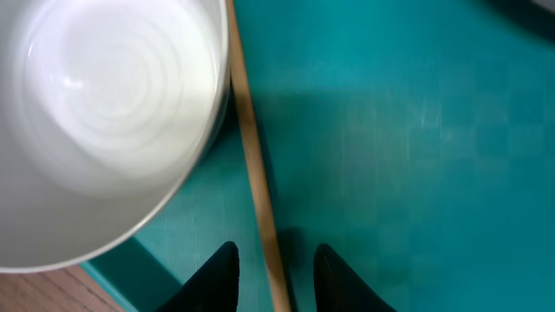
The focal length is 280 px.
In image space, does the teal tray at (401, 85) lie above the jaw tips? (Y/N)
Y
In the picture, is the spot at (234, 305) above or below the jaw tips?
below
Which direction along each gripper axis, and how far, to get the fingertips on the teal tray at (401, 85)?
50 millimetres right, 50 millimetres up and 40 millimetres forward
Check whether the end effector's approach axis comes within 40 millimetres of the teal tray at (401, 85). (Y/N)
N
